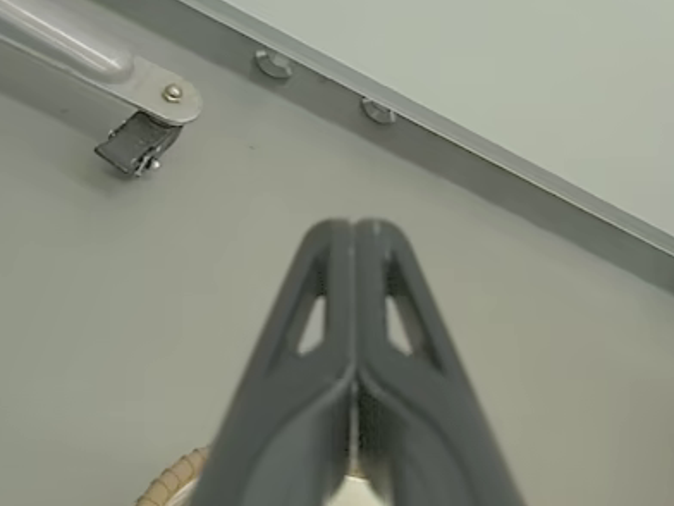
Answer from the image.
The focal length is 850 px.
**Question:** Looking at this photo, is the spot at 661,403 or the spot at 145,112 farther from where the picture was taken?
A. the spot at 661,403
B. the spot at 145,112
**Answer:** A.

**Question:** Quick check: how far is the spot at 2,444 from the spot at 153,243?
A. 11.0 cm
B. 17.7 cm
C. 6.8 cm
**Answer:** B.

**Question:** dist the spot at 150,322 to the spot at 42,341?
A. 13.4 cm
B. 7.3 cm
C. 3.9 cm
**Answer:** B.

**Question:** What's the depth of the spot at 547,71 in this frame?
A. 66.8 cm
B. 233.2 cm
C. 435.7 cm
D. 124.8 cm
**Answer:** A.

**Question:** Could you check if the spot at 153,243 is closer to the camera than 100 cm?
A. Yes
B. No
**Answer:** A.

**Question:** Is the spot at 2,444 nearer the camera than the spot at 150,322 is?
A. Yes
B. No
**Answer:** A.

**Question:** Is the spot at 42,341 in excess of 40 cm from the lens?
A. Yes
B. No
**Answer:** A.

